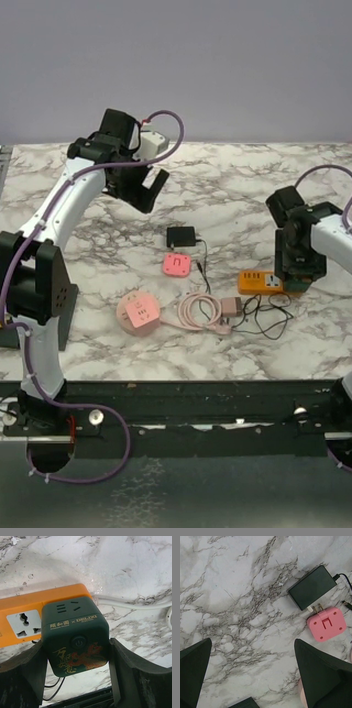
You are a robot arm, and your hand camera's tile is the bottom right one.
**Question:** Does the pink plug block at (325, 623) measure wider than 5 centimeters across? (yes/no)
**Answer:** yes

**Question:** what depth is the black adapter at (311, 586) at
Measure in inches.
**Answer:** 9.4 inches or so.

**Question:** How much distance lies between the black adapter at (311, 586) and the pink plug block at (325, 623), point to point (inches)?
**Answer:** My estimate is 3.1 inches.

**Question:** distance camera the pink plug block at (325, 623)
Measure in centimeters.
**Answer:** The depth is 26.8 centimeters.

